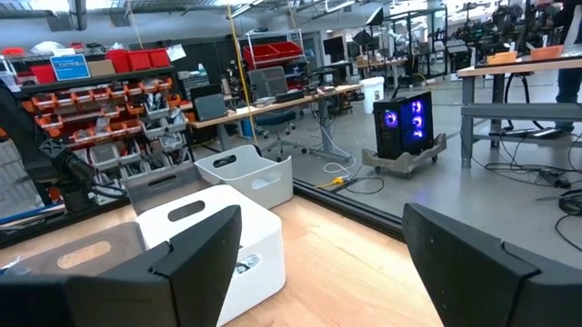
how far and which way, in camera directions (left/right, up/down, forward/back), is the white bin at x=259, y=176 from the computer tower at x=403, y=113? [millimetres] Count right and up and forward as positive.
[-988, -446, -1944]
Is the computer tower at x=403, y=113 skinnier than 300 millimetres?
No.
